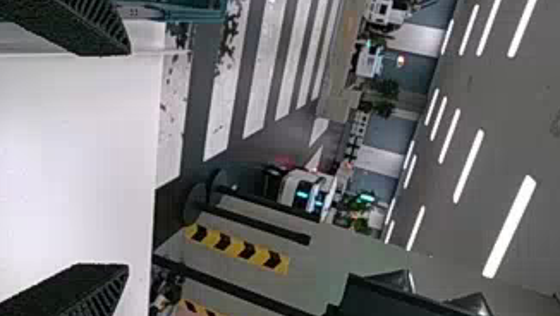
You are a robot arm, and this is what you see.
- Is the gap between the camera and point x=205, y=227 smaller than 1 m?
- No
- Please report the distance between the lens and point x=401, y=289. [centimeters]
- 179.9 cm
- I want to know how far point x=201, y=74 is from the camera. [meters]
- 2.306 m
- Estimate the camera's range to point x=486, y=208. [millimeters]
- 4728 mm
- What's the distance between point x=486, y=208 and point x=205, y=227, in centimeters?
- 372.9 cm
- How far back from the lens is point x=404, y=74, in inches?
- 543.4 in
